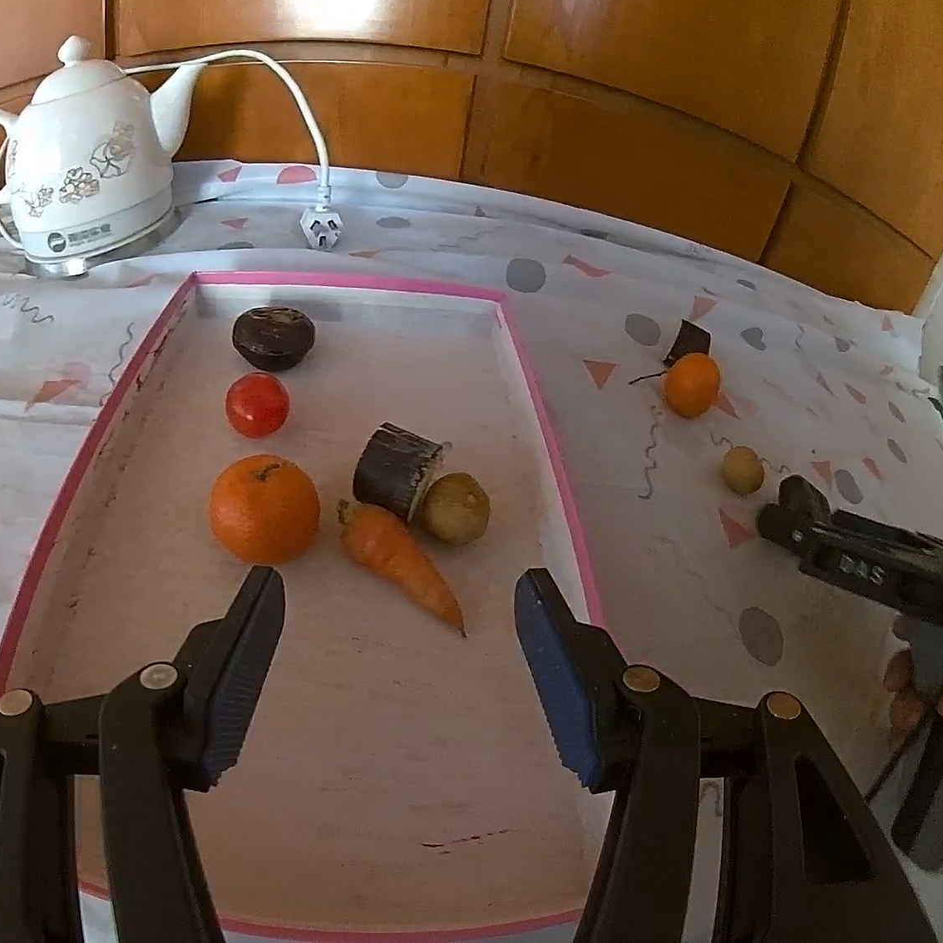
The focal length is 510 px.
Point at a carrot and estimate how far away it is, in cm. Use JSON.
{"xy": [402, 565], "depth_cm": 17.3}
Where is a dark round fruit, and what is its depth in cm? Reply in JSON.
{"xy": [274, 338], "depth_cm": 24.7}
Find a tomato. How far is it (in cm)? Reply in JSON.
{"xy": [257, 405], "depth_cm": 21.2}
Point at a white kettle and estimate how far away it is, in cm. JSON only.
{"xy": [86, 170], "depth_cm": 28.7}
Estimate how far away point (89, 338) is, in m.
0.273
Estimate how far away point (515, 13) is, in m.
0.335
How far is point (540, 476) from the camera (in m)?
0.208
